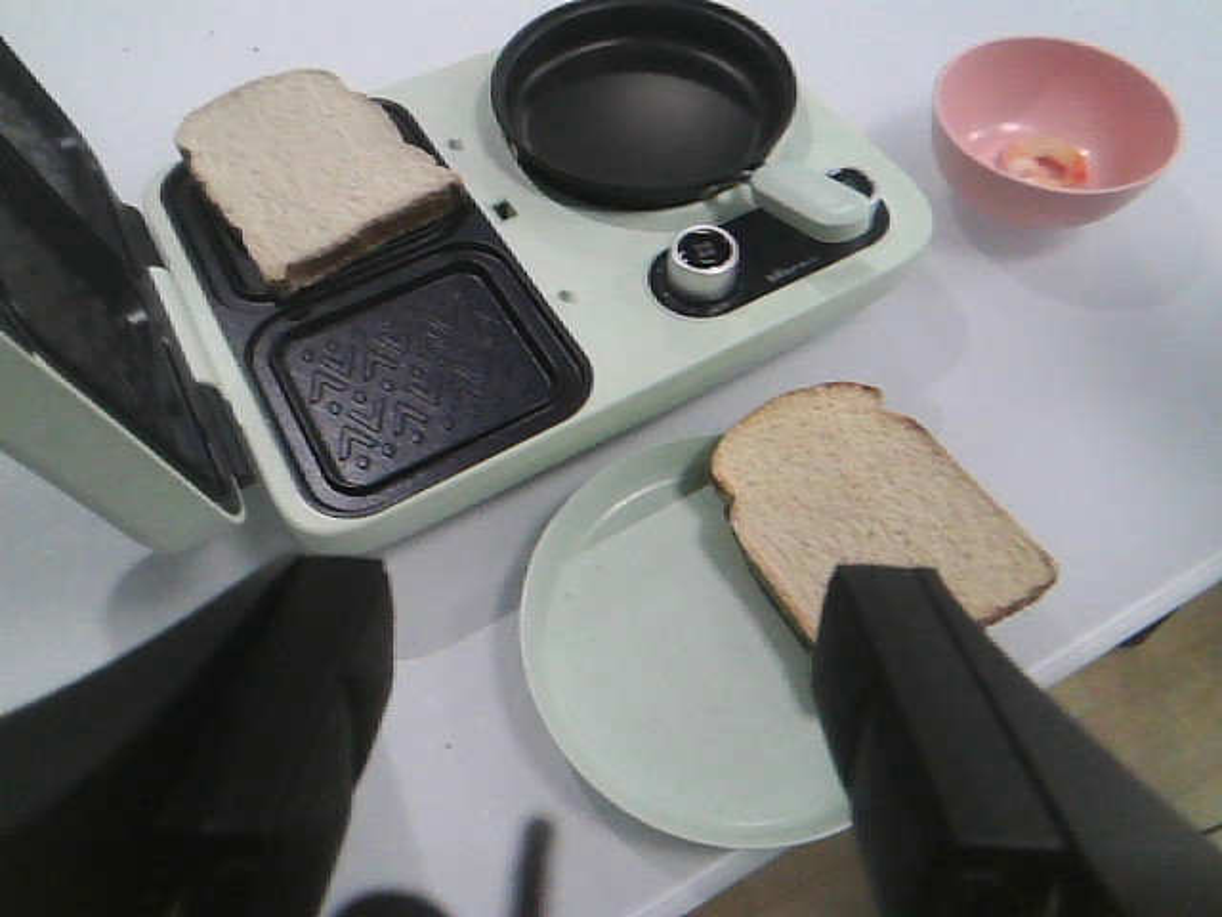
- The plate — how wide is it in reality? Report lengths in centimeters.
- 11.4 centimetres
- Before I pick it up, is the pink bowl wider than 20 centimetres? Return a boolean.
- false
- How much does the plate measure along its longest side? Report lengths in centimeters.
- 16.5 centimetres
